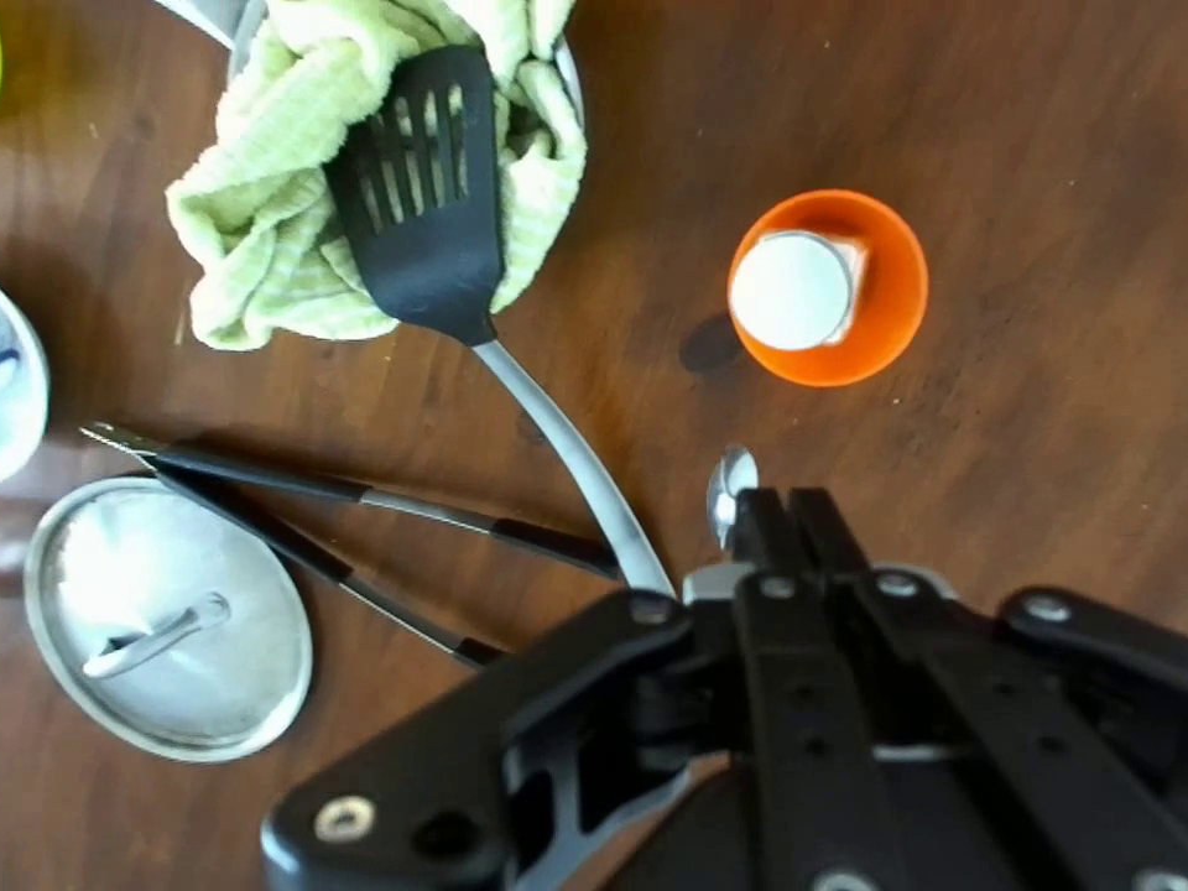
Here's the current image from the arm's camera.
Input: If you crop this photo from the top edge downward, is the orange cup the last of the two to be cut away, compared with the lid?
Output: No
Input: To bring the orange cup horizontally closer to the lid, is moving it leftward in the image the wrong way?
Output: No
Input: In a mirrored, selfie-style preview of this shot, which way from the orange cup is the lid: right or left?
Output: Right
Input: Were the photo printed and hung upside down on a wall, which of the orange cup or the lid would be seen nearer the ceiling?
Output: The lid
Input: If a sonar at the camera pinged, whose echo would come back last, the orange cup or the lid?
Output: The lid
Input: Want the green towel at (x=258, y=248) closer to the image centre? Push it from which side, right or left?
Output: Left
